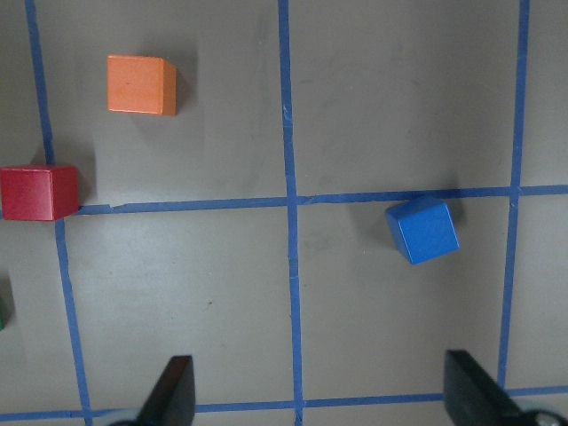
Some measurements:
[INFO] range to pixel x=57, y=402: 47.5 centimeters
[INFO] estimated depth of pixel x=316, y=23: 40.4 centimeters
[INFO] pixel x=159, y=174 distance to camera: 42.9 centimeters
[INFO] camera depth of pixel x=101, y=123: 41.9 centimeters
